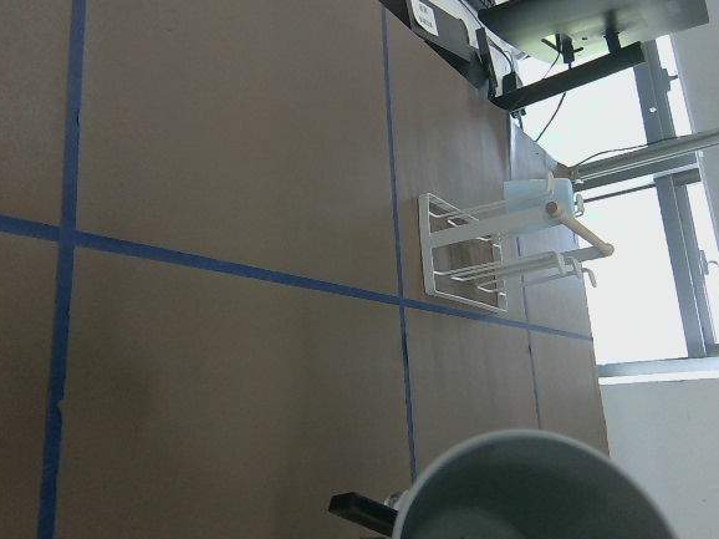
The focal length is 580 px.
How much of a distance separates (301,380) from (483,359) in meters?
0.386

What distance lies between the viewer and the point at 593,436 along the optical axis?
3.859ft

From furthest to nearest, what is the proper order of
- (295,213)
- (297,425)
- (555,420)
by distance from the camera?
(555,420)
(295,213)
(297,425)

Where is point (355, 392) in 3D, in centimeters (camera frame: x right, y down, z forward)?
(-0.4, 12.1, 57.0)

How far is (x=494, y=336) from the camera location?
2.848 ft

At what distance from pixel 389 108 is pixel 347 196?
0.172 m

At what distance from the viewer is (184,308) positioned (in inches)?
16.62

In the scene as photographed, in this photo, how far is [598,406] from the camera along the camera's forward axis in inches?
49.16

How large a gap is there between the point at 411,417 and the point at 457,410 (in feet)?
0.360

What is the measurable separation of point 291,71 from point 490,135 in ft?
1.720

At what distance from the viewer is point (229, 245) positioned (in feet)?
1.536

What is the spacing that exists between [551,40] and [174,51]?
0.871 meters

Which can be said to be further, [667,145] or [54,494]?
[667,145]

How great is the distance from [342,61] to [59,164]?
38.0 centimetres

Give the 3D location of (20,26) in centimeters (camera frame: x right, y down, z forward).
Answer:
(-21.3, -15.2, 35.6)

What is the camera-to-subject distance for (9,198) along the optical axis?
33.4cm

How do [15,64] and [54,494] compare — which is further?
[15,64]

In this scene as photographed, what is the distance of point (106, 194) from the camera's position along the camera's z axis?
0.386 meters

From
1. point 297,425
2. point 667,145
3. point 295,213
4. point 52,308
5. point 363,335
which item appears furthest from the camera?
point 667,145

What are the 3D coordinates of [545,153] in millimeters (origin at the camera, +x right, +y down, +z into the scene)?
(404, -252, 1261)

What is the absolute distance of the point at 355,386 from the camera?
571 mm

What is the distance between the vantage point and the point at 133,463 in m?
0.369

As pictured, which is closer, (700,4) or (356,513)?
(356,513)
